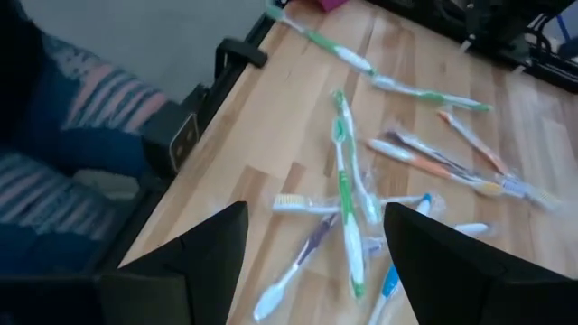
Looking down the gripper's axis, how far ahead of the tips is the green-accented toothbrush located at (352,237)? Roughly 12.4 centimetres ahead of the tips.
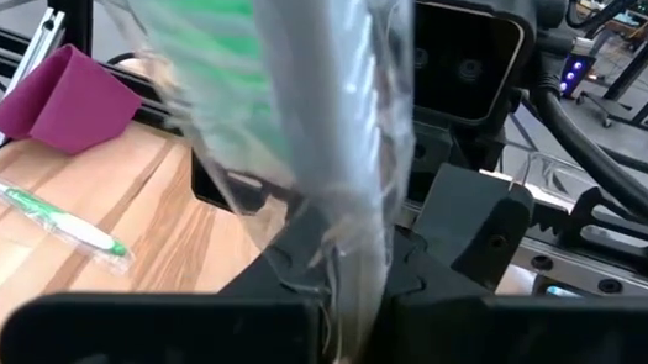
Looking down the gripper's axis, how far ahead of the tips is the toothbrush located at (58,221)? Roughly 19.9 centimetres ahead of the tips.
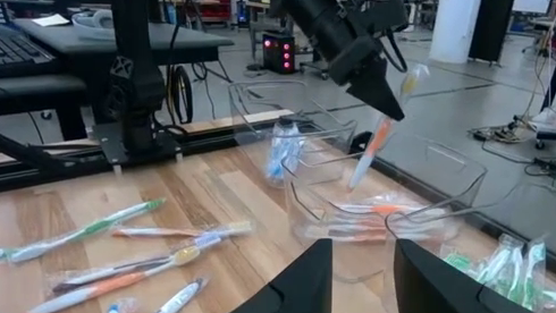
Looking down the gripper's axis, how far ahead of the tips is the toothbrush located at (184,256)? Roughly 30.0 centimetres ahead of the tips.
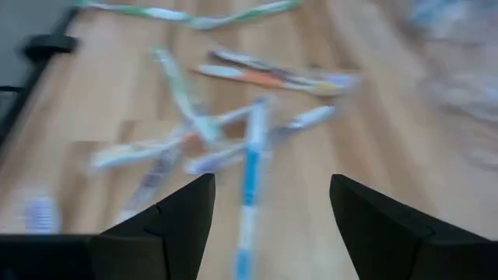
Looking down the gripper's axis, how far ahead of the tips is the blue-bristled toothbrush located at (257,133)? Roughly 13.6 centimetres ahead of the tips.
